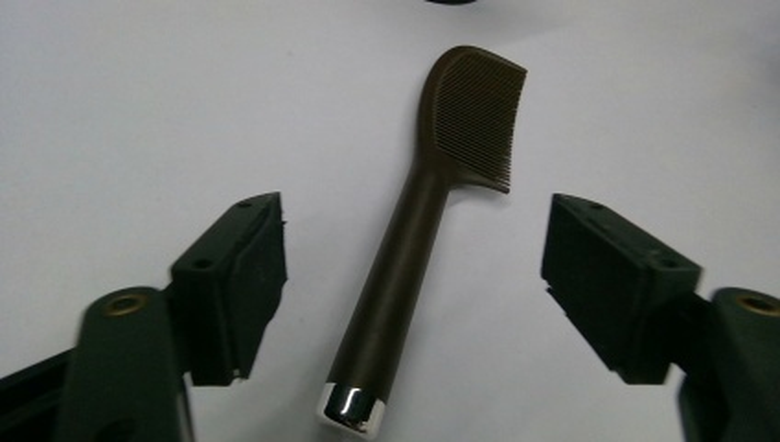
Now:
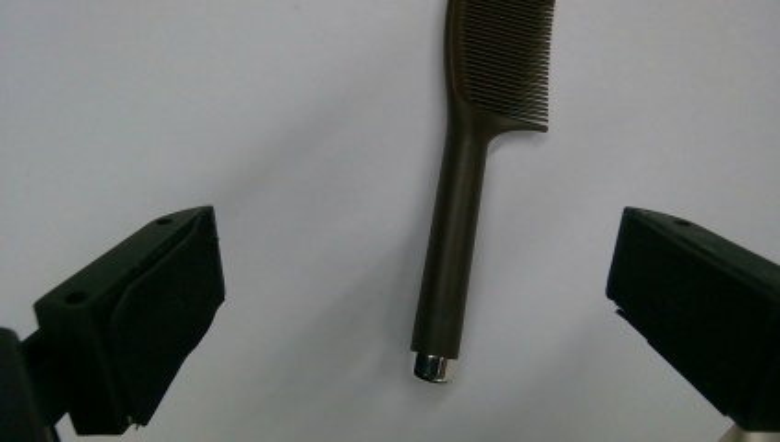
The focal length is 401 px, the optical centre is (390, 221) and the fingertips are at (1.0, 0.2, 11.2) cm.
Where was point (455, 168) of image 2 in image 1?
[414, 195]
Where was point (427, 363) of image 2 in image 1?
[346, 400]
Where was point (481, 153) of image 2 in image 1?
[441, 189]
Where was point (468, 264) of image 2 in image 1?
[416, 291]
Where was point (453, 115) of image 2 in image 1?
[420, 155]
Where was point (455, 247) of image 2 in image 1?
[403, 268]
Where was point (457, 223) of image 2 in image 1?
[408, 245]
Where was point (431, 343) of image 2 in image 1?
[356, 372]
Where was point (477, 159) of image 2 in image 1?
[438, 190]
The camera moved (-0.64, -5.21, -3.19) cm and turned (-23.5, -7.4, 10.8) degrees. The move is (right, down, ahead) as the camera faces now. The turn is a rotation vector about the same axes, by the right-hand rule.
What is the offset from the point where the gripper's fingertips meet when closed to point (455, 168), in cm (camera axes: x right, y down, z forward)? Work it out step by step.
In image 1: (414, 195)
Lens distortion: small
With the camera's turn undone = (414, 195) rotated by (23.5, 7.4, -10.8) degrees = (450, 3)
Shift in y = 3 − 168 = -165 px
Pixels from centre = 3 − 221 = -218 px
Depth = (focal length × move down − pixels from centre × move ahead) / shift = (401 × (-5.21) − (-218) × (-3.19)) / (-165) = (-2089.21 − 695.42) / (-165) = -2784.63 / (-165) = 16.9 cm
Right of the camera = (x − centre x) × depth / focal length = (455 − 390) × 16.9 / 401 = 2.7 cm
Down from the camera = (y − centre y) × depth / focal length = (168 − 221) × 16.9 / 401 = -2.2 cm
From the fingertips = (right, down, depth) − fingertips = (2.7, -2.2, 16.9) − (1.0, 0.2, 11.2) = (1.7, -2.4, 5.7) cm
Between the fingers? no
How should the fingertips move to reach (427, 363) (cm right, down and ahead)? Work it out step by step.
In image 1: (346, 400)
Lens distortion: small
With the camera's turn undone = (346, 400) rotated by (23.5, 7.4, -10.8) degrees = (416, 225)
Shift in y = 225 − 363 = -138 px
Pixels from centre = 225 − 221 = 4 px
Depth = (focal length × move down − pixels from centre × move ahead) / shift = (401 × (-5.21) − 4 × (-3.19)) / (-138) = (-2089.21 − (-12.76)) / (-138) = -2076.45 / (-138) = 15.0 cm
Right of the camera = (x − centre x) × depth / focal length = (427 − 390) × 15.0 / 401 = 1.4 cm
Down from the camera = (y − centre y) × depth / focal length = (363 − 221) × 15.0 / 401 = 5.3 cm
From the fingertips = (right, down, depth) − fingertips = (1.4, 5.3, 15.0) − (1.0, 0.2, 11.2) = (0.4, 5.1, 3.8) cm
Between the fingers? no
